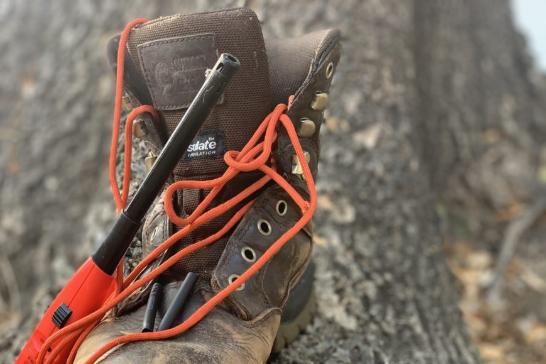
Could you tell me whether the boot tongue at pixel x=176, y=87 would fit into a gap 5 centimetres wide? No
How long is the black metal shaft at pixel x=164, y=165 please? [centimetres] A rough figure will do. 15 centimetres
